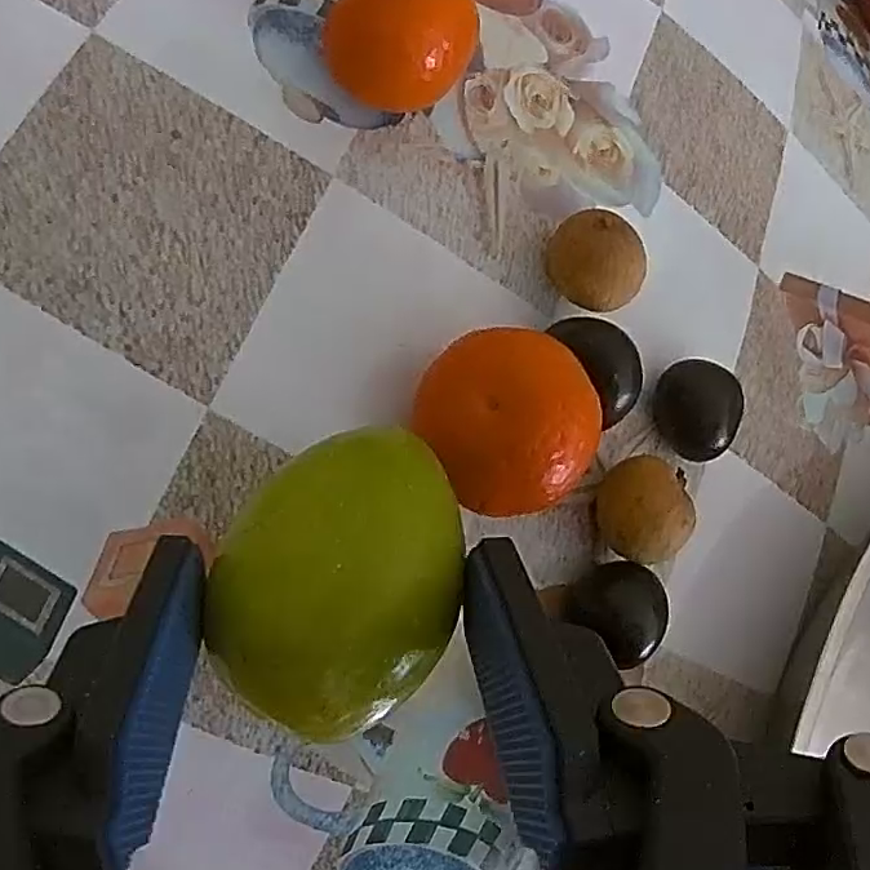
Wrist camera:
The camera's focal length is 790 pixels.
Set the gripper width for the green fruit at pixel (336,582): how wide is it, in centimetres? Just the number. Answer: 4.5
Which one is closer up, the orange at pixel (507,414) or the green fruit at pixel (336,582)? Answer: green fruit
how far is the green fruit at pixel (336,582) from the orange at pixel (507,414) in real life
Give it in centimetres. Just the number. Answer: 5.8
